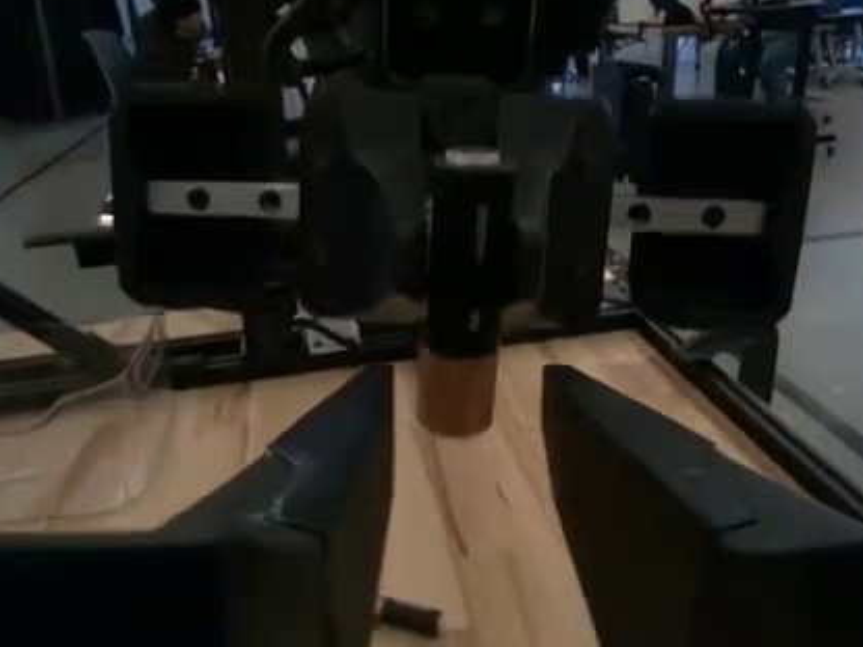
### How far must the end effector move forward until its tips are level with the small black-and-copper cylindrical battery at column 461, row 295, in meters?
It's 0.006 m.

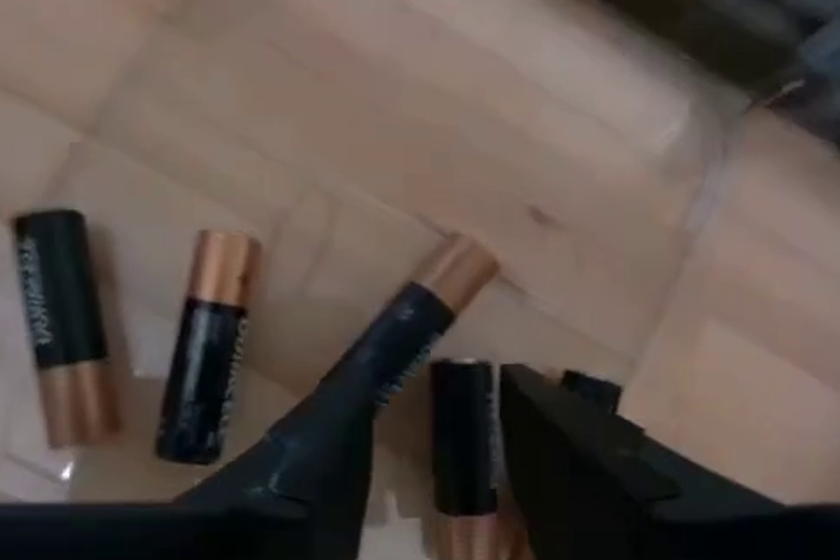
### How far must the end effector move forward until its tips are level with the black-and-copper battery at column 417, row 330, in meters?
It's 0.014 m.

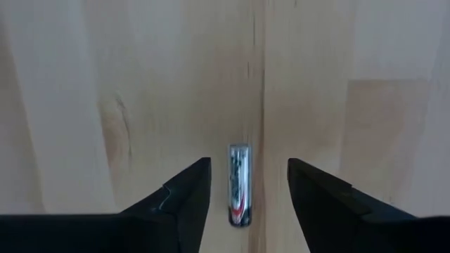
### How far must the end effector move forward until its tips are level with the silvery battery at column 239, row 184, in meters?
It's 0.012 m.

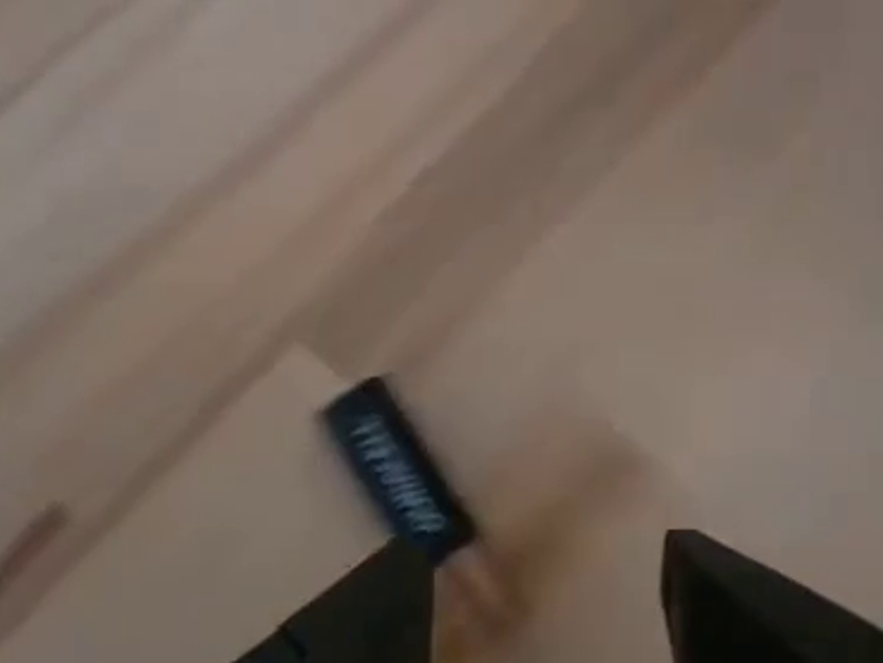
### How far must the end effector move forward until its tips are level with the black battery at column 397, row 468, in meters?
It's 0.021 m.

